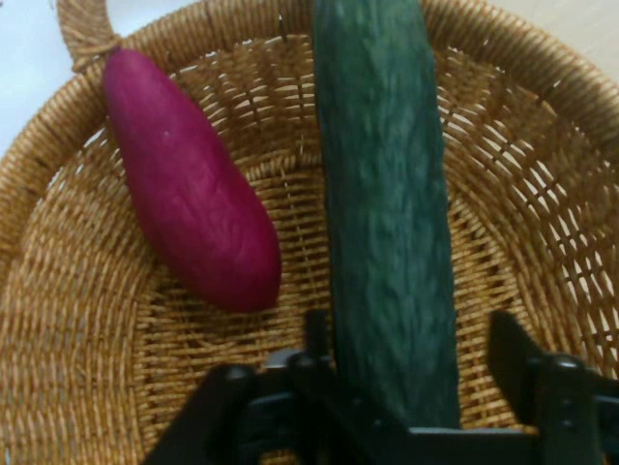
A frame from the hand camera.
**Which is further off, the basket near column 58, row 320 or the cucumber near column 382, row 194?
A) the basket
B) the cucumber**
A

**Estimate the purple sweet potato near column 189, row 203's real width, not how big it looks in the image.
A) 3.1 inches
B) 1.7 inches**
B

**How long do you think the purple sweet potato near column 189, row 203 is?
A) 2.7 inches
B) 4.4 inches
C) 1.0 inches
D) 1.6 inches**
B

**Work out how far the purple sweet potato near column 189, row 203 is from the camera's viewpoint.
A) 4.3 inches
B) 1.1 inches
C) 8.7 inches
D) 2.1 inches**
C

